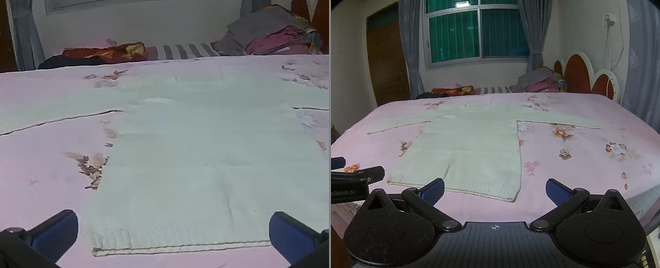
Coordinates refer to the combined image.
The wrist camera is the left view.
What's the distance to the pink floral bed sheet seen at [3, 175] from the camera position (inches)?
17.9in
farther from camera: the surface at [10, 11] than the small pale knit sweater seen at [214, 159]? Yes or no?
Yes
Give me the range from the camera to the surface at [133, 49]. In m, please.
1.717m
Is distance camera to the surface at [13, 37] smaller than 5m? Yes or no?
Yes
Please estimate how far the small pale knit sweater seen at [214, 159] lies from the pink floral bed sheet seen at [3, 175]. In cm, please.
36.4cm
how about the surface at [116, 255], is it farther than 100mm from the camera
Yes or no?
Yes
